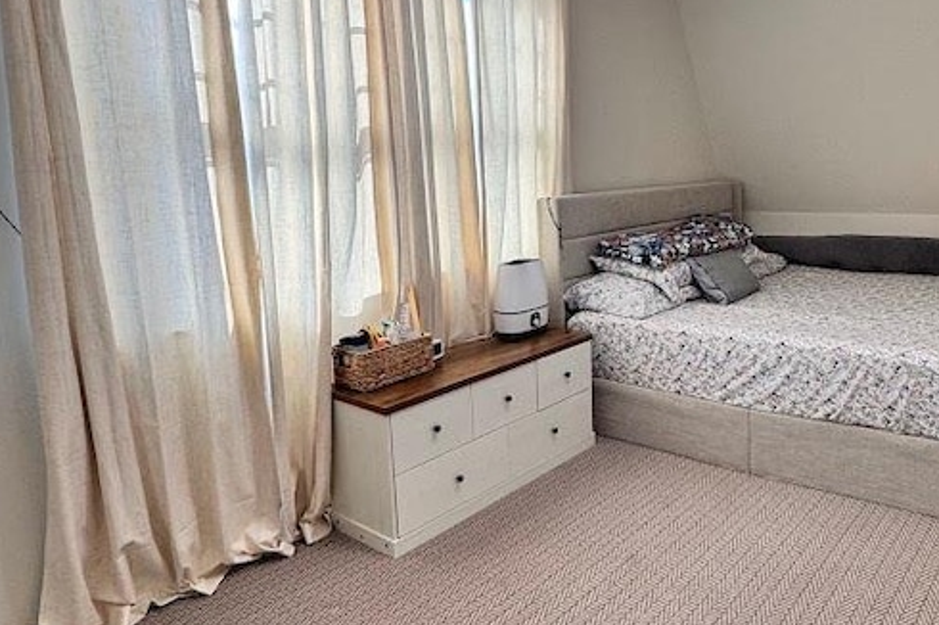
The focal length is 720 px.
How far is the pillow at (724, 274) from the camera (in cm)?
367.2
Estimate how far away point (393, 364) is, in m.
2.668
